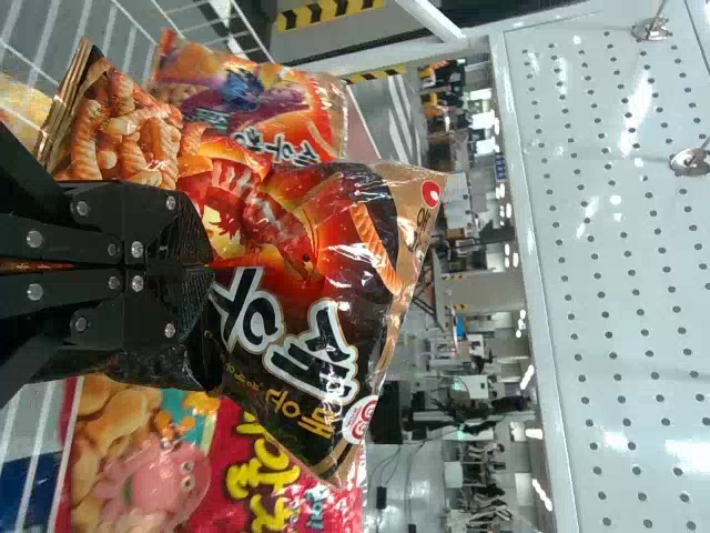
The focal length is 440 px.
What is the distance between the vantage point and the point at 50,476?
0.354m

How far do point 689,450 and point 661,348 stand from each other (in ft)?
0.230

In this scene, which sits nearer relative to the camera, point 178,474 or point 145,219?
point 145,219

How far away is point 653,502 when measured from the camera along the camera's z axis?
0.293m

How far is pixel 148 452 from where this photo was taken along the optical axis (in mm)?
323

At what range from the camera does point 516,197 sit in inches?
15.40

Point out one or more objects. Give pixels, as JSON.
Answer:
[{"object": "crackers", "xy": [310, 257]}]

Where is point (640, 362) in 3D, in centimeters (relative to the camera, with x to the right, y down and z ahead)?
(20.9, 7.4, 32.3)

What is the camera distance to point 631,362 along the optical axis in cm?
32.4

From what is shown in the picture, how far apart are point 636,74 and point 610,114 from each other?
47 mm

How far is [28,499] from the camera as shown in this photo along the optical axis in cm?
34.6

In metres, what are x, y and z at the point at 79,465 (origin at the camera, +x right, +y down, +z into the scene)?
(-0.207, 0.149, 0.319)

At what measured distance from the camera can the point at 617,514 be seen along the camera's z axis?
0.973 feet

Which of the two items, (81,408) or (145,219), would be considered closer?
(145,219)

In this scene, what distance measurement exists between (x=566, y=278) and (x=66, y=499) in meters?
0.416

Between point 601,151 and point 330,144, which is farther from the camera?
point 330,144

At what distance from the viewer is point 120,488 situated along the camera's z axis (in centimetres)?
31.3

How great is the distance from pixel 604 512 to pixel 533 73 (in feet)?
1.240
